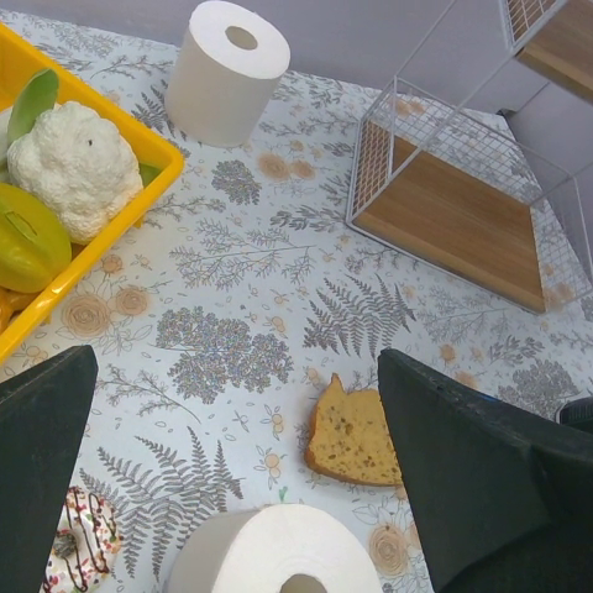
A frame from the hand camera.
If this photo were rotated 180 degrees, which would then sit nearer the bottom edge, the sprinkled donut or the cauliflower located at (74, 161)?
The cauliflower.
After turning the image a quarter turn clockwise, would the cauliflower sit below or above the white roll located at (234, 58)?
Above.
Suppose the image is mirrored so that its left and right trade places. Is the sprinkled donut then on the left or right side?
Right.
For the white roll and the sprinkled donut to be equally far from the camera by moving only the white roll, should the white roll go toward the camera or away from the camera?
Toward the camera.
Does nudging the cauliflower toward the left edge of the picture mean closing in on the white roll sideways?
No.
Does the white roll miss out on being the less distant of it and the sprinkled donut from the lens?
Yes.
